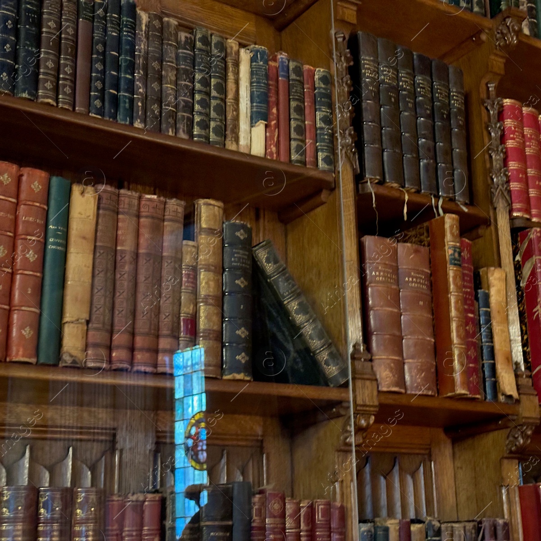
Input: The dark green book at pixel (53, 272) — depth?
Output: The camera is separated from the dark green book at pixel (53, 272) by 204.9 cm.
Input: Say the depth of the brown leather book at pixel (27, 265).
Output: From where the picture was taken, the brown leather book at pixel (27, 265) is about 203.1 cm away.
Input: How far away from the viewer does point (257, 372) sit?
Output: The range from the camera to point (257, 372) is 220.3 cm.
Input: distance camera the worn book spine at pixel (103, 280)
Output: The z-distance from the camera to the worn book spine at pixel (103, 280) is 207.5 cm.
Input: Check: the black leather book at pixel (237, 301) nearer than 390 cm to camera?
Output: yep
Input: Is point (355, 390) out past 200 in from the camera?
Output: nope
